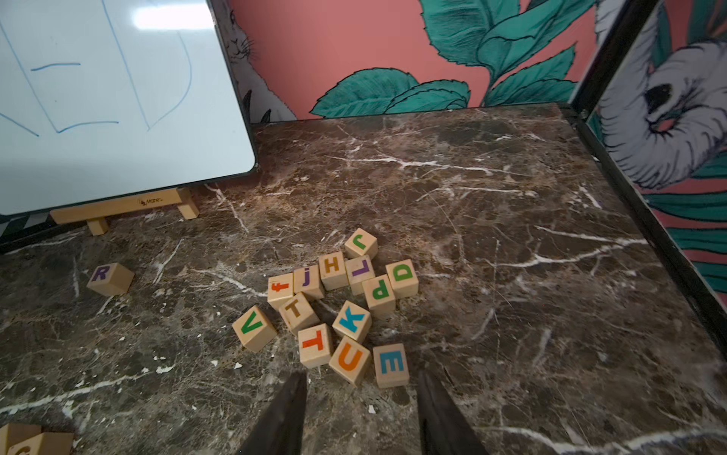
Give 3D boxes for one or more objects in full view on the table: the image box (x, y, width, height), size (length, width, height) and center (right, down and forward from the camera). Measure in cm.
wooden letter block: [232, 306, 45, 47], [3.2, 3.1, 3.1], [-11.7, 10.6, 27.8] cm
wooden letter block: [363, 275, 33, 42], [3.2, 2.9, 3.1], [1.8, 7.5, 28.5] cm
wooden letter block: [386, 259, 33, 40], [2.9, 2.9, 3.1], [4.4, 5.9, 29.4] cm
wooden letter block: [293, 264, 32, 36], [3.2, 2.9, 3.1], [-6.3, 6.5, 30.3] cm
wooden letter block: [319, 251, 30, 40], [3.0, 2.9, 3.1], [-3.5, 5.3, 30.9] cm
wooden letter block: [344, 228, 34, 30], [3.3, 3.1, 3.0], [-0.2, 2.9, 32.3] cm

